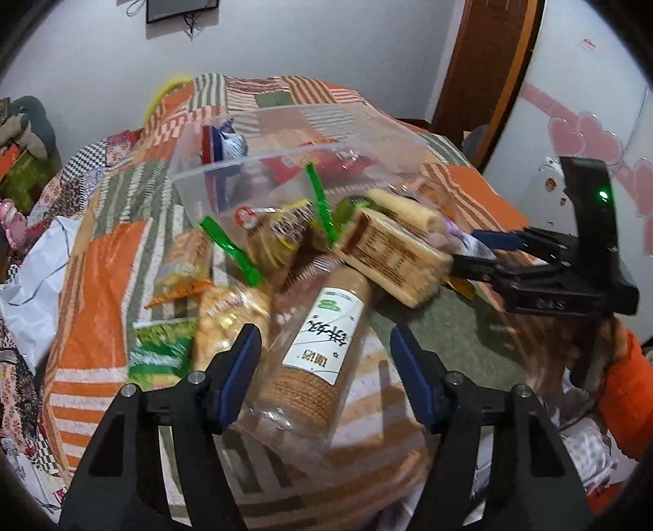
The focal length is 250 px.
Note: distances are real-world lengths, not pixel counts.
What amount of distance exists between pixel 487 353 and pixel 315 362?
135mm

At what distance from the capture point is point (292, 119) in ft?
1.008

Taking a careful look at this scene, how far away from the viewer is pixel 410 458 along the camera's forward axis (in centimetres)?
11.5

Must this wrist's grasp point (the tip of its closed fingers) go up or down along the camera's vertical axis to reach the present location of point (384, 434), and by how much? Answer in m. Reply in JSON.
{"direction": "down", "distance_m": 0.066}

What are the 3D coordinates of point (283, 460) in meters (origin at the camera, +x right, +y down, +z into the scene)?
(-0.025, 0.112, 0.109)

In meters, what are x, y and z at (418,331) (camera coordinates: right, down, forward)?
(0.064, 0.047, 0.163)

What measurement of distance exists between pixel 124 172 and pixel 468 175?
0.551 metres

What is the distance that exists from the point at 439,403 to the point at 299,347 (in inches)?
2.91

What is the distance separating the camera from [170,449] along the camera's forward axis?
3.94 inches

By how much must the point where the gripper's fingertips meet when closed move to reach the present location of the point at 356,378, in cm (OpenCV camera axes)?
(1.8, 3.5, 1.0)

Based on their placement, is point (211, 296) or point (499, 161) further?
point (499, 161)

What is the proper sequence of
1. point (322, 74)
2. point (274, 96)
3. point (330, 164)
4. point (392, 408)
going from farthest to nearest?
point (322, 74) → point (274, 96) → point (330, 164) → point (392, 408)

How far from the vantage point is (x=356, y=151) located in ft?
0.713

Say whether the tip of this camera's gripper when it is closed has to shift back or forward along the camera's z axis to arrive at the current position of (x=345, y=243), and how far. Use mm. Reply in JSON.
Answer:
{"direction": "forward", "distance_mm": 35}

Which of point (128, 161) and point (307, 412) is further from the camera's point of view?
point (128, 161)

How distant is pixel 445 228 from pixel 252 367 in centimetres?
15.3

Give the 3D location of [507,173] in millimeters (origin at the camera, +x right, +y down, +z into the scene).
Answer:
(944, -475, 1003)

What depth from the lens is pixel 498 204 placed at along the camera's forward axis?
0.314 meters

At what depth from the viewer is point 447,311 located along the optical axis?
176 mm

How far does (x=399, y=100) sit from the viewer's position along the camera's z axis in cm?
178.2

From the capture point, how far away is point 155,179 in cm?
26.4

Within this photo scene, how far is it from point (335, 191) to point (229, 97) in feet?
1.660

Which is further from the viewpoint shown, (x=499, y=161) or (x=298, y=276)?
(x=499, y=161)

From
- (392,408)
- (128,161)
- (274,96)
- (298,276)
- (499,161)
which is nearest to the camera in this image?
(392,408)

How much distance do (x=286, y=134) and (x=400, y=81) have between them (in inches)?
77.36

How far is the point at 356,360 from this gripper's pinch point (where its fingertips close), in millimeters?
36

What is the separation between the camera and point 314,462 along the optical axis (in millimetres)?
109
